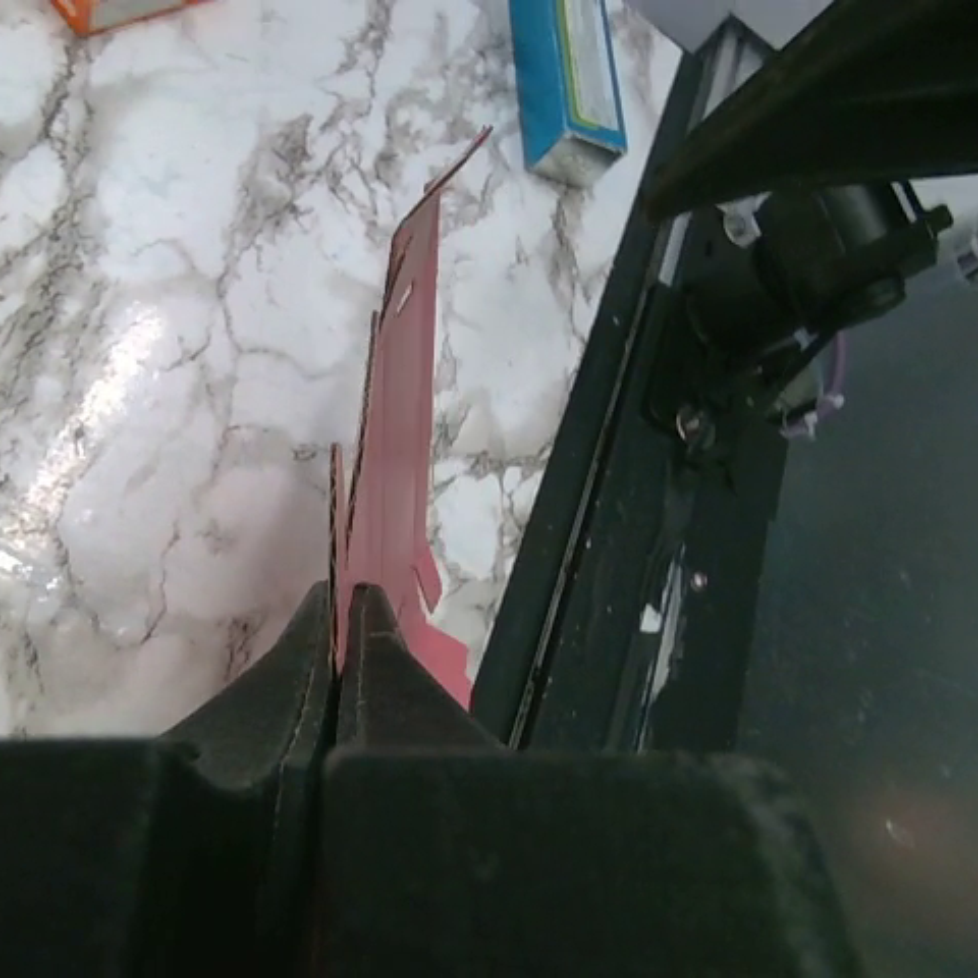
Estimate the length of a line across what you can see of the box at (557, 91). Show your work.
Real size: about 6.2 cm
Edges: (518, 96), (617, 86)
Size in the image = sqrt((617 - 518)^2 + (96 - 86)^2) = 100 px
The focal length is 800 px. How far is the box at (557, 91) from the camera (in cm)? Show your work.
Depth = focal length * real size / size in the image = 800 * 6.2 / 100 = 49.6 cm
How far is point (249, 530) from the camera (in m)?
0.360
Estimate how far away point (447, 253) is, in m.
0.458
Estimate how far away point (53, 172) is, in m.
0.370
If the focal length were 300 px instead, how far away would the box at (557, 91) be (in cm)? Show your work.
Depth = focal length * real size / size in the image = 300 * 6.2 / 100 = 18.6 cm
